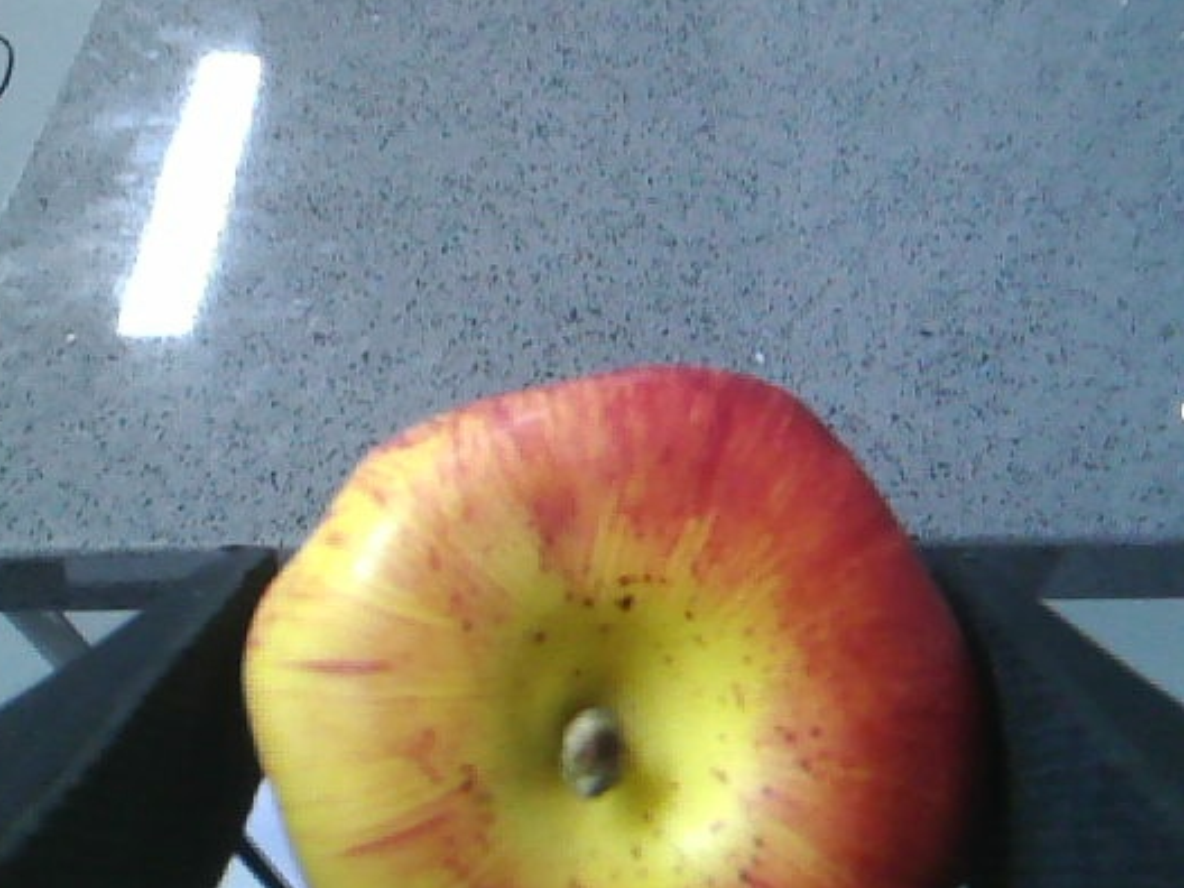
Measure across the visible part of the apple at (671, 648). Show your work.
True size ≈ 6.2 cm
Edge pixels: (247, 648), (965, 648)
Size in the image = 965 - 247 = 718 px
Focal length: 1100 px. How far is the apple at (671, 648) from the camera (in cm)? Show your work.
Depth = focal length × true size / size in the image = 1100 × 6.2 / 718 = 9.5 cm
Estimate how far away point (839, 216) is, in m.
0.424
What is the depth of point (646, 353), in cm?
37.8
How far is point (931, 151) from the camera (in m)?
0.450
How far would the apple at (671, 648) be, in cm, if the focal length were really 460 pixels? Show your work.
Depth = focal length × true size / size in the image = 460 × 6.2 / 718 = 4.0 cm
